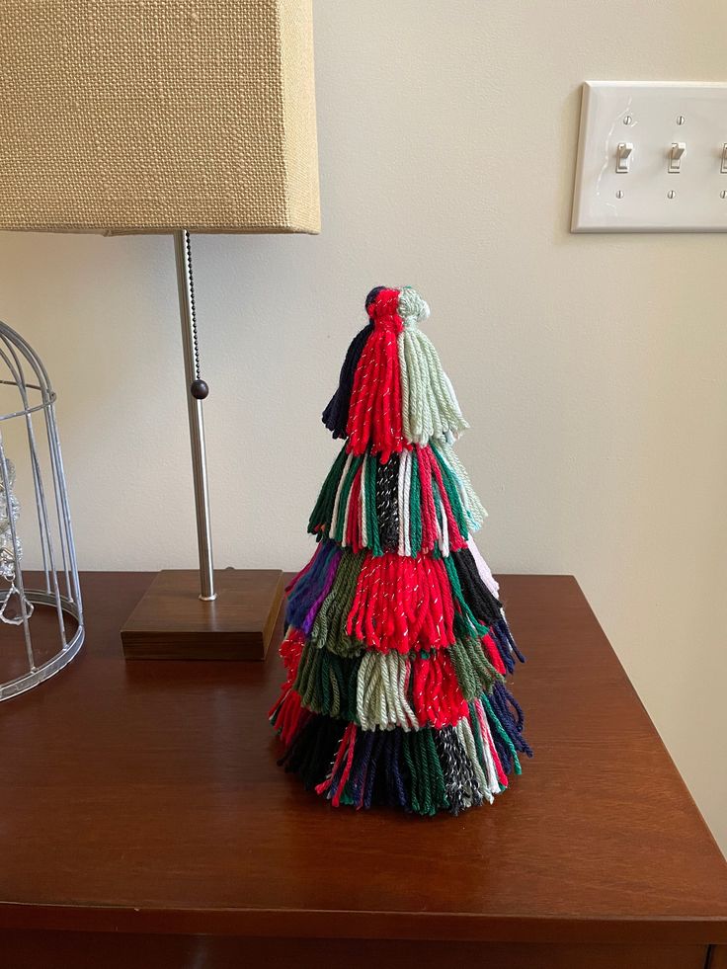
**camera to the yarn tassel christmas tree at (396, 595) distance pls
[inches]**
25 inches

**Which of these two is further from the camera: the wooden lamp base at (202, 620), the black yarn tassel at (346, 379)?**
the wooden lamp base

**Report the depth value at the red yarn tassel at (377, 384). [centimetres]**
63 centimetres

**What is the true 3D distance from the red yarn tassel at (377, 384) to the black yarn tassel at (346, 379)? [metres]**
0.03 metres

